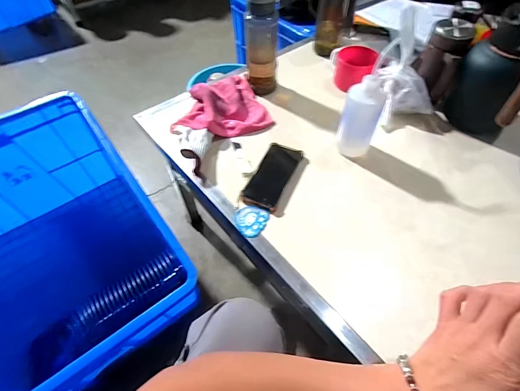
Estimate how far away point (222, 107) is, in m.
0.67
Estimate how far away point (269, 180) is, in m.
0.58
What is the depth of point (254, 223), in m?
0.53
